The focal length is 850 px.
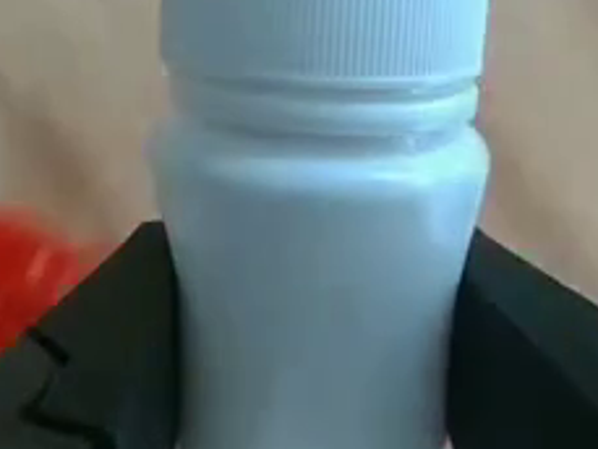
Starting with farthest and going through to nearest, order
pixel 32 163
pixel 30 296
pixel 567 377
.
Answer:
pixel 32 163, pixel 30 296, pixel 567 377

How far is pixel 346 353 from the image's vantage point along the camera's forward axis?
84 mm

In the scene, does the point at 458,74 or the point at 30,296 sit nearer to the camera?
the point at 458,74

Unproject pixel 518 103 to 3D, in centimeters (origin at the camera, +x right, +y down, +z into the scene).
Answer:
(6.7, -3.8, 26.7)

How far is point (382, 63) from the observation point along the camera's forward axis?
77mm

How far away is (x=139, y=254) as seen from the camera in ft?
0.309

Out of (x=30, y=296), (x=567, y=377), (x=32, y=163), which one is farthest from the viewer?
(x=32, y=163)

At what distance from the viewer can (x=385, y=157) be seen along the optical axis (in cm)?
8.0

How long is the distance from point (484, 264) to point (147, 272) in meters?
0.035

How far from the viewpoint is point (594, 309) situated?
0.082 m

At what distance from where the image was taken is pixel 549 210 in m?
0.269

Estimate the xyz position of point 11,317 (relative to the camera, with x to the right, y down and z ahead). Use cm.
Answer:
(-6.4, 2.0, 18.8)

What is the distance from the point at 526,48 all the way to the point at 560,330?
0.207 m

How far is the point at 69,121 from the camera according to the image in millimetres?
222

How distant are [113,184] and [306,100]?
157 mm

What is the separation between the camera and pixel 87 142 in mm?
224

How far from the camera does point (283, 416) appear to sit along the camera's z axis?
3.42 inches

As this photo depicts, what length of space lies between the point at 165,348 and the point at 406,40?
1.50 inches

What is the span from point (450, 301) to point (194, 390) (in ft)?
0.092

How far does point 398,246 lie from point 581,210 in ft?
0.681

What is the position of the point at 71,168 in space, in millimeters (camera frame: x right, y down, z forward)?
(-61, -15, 223)

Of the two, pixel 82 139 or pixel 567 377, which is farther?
pixel 82 139

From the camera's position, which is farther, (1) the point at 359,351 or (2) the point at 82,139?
(2) the point at 82,139
